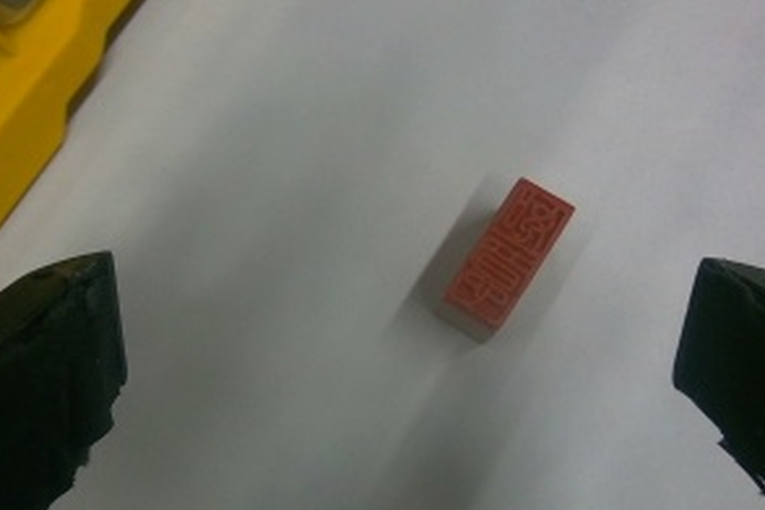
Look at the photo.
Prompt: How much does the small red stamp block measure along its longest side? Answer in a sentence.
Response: The estimate for the length of the small red stamp block is 3.4 centimeters.

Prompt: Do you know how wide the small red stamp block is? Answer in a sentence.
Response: To grasp the small red stamp block, the gripper must open about 1.4 centimeters.

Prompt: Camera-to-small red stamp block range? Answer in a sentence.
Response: The distance from the camera to the small red stamp block comes out to 12.7 centimeters.

